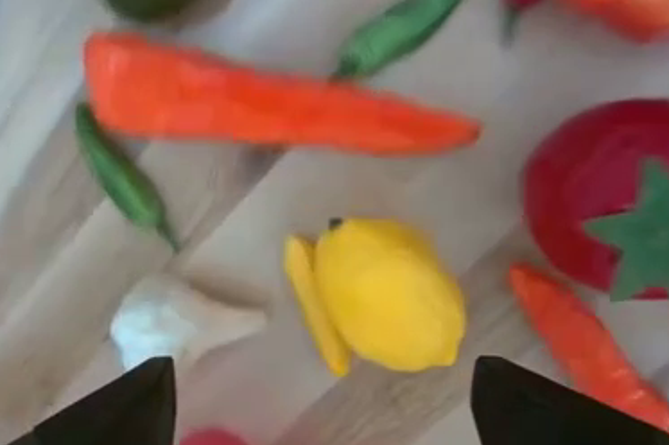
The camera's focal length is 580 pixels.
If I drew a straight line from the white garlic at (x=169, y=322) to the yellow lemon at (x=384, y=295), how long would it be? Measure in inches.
About 3.4 in, straight-line.
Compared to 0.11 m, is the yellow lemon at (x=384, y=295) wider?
nope
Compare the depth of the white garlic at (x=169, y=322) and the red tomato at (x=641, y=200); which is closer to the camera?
It looks like the red tomato is nearer.
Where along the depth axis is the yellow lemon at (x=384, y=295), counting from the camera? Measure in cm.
It's roughly 21.0 cm from the lens.
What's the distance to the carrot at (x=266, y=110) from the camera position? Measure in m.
Somewhere near 0.209 m.
